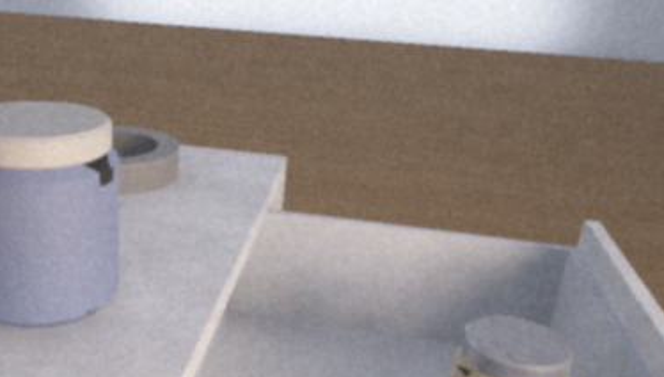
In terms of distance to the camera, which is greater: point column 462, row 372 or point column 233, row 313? point column 233, row 313
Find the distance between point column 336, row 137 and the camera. approximately 2490 millimetres
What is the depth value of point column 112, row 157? approximately 353 millimetres
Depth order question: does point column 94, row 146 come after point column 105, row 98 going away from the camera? no
